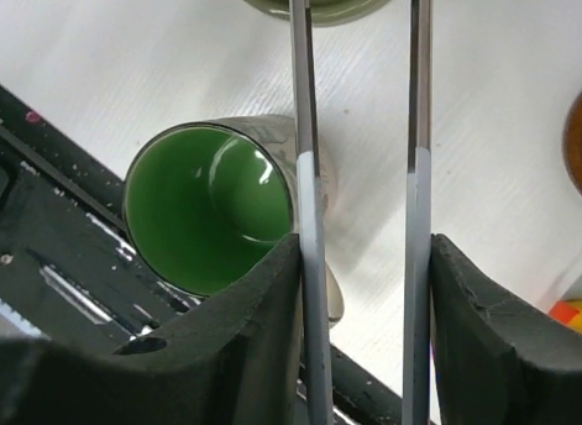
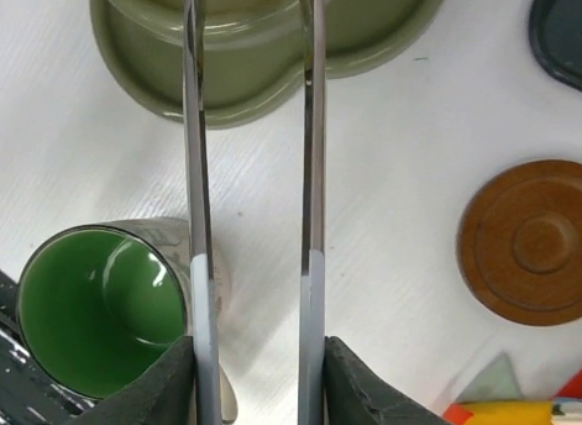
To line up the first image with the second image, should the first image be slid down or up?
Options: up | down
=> down
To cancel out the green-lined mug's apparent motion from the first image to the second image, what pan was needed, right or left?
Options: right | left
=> left
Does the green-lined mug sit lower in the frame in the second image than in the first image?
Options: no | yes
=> yes
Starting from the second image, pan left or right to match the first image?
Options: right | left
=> left
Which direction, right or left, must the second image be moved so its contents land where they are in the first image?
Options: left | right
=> right
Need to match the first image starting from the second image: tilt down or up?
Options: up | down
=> down
